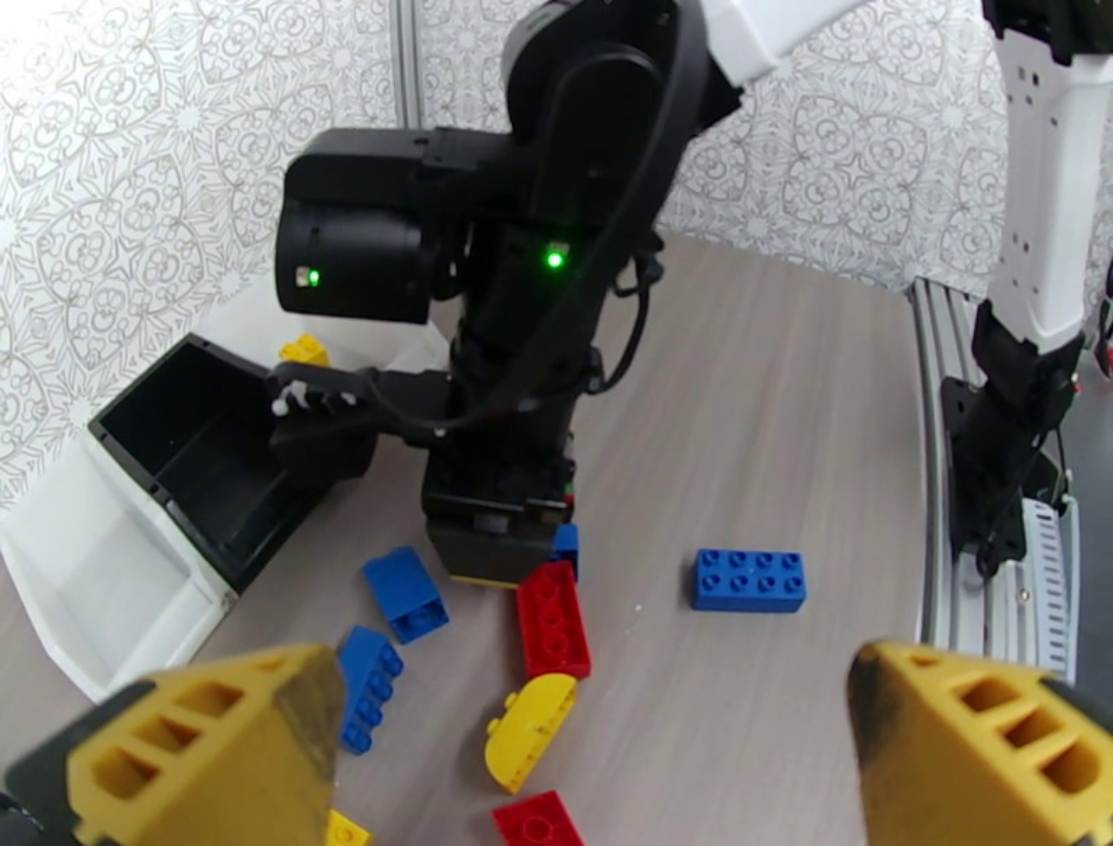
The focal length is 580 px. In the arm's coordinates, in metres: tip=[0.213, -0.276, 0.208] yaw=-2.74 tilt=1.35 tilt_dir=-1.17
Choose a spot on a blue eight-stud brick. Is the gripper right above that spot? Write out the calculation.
Blue eight-stud brick: at (747, 579)
Going straight down, the gripper lands at: (584, 826)
Offset right in the image ≈ 0.090 m
Offset up in the image ≈ 0.131 m
Image right, in the arm's axes = (cos(yaw), sin(yaw)) = (cos(-2.74), sin(-2.74)) = (-0.920, -0.391)
Image up, in the arm's axes = (-sin(yaw), cos(yaw)) = (0.391, -0.920)
Move = offset right × image right + offset up × image up = 0.090 × (-0.920, -0.391) + 0.131 × (0.391, -0.920) = (-0.032, -0.156) m
Goal = tip + move = (0.213, -0.276) + (-0.032, -0.156) = (0.181, -0.432) m
Distance to move = √((-0.032)² + (-0.156)²) = 0.159 m
Lined up (within 0.02 m)? 0.159 ≥ 0.02, so no
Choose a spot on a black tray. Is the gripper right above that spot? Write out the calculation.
Black tray: at (209, 459)
Going straight down, the gripper lands at: (584, 826)
Offset right in the image ≈ -0.293 m
Offset up in the image ≈ 0.224 m
Image right, in the arm's axes = (cos(yaw), sin(yaw)) = (cos(-2.74), sin(-2.74)) = (-0.920, -0.391)
Image up, in the arm's axes = (-sin(yaw), cos(yaw)) = (0.391, -0.920)
Move = offset right × image right + offset up × image up = -0.293 × (-0.920, -0.391) + 0.224 × (0.391, -0.920) = (0.357, -0.092) m
Goal = tip + move = (0.213, -0.276) + (0.357, -0.092) = (0.570, -0.368) m
Distance to move = √(0.357² + (-0.092)²) = 0.369 m
Lined up (within 0.02 m)? 0.369 ≥ 0.02, so no
